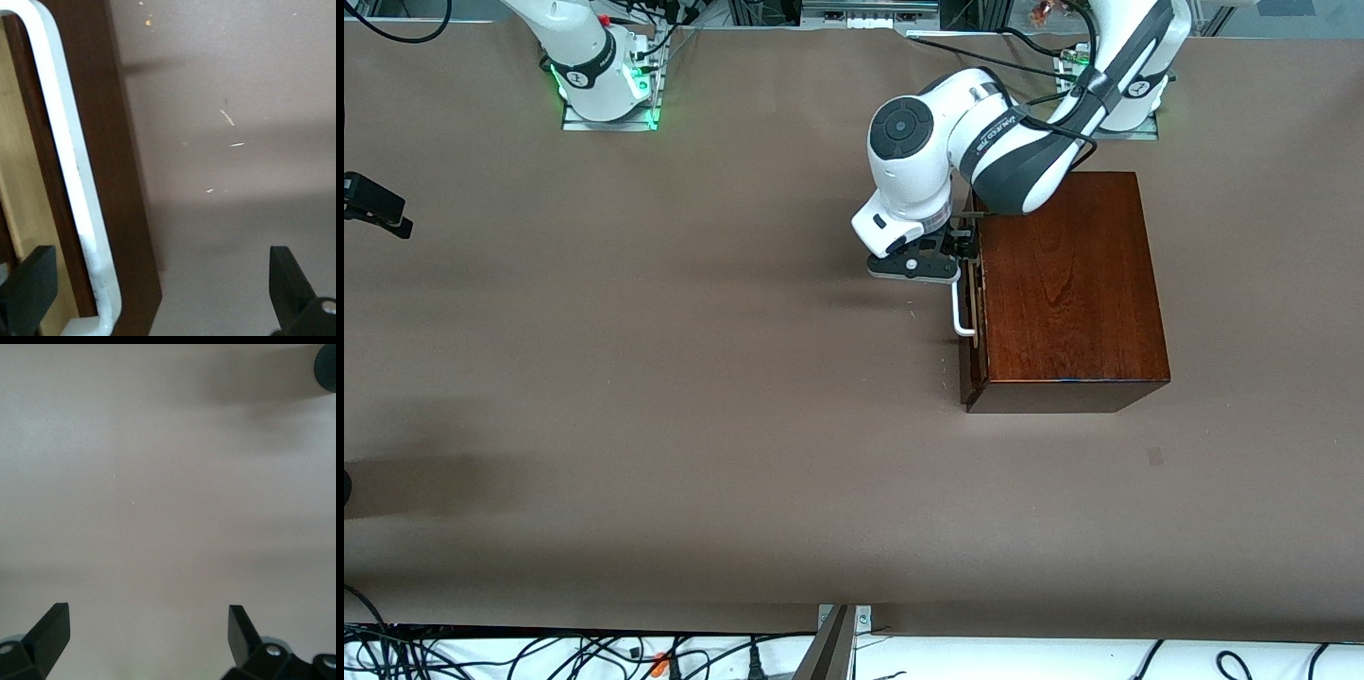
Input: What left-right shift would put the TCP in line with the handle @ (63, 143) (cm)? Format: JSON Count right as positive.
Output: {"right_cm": -4.2}
